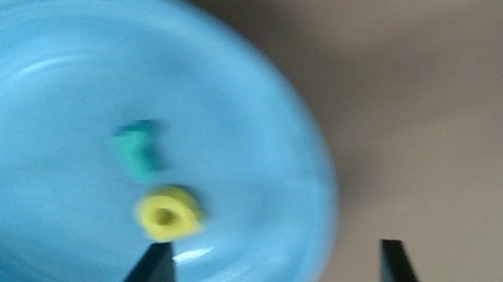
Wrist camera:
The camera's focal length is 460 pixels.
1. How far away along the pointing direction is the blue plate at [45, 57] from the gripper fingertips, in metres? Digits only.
0.023
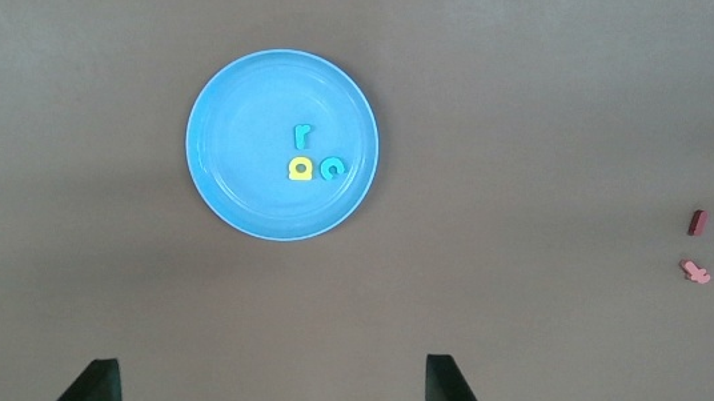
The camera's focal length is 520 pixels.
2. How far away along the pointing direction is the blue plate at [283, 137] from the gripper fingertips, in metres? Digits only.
0.387
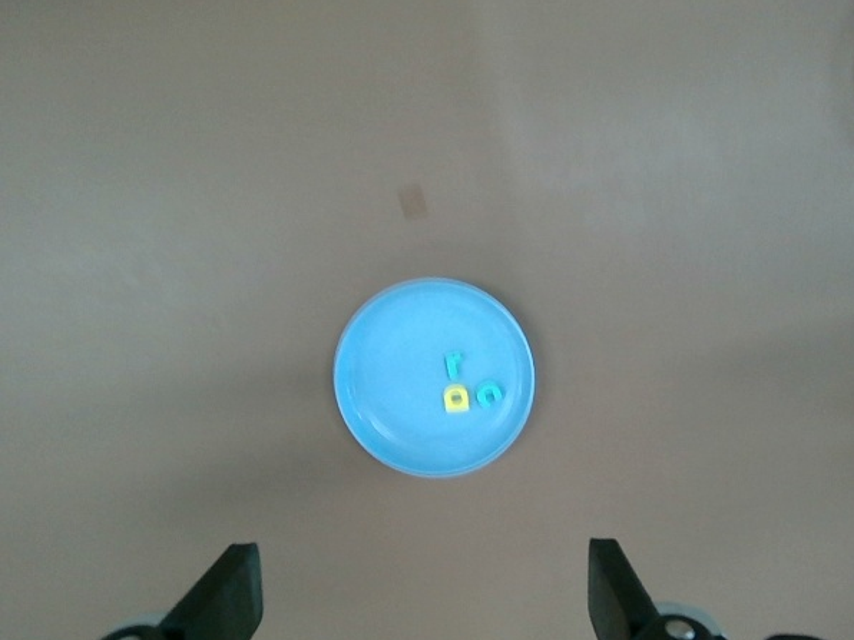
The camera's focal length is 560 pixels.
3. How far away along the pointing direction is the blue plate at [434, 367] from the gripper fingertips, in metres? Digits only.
0.402
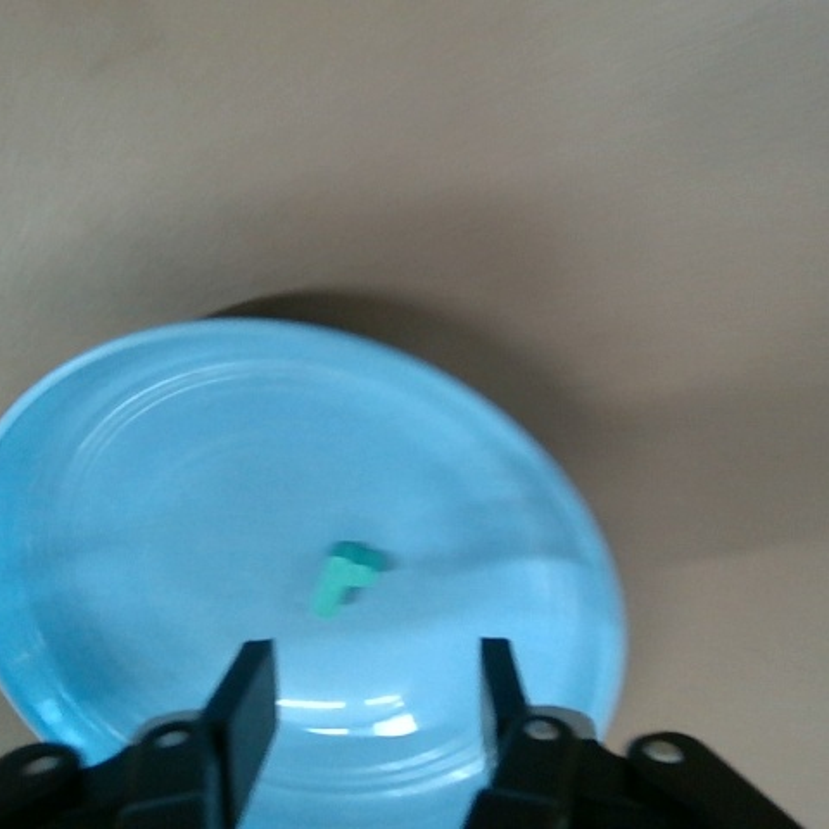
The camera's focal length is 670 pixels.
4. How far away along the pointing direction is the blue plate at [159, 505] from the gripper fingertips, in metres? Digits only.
0.042
